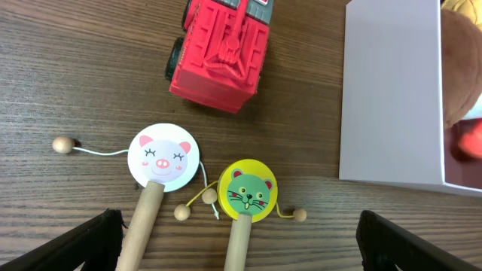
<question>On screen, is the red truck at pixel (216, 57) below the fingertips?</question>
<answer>No.</answer>
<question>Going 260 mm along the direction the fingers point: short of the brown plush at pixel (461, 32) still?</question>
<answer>No.</answer>
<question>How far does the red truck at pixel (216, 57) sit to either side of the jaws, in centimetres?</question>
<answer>left 1.3</answer>
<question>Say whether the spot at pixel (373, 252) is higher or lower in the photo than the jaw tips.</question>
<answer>Lower.</answer>
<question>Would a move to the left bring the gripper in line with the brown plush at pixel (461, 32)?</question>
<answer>No.</answer>
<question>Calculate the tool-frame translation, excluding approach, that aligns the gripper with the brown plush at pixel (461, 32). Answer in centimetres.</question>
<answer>right 16.8, then up 6.2</answer>
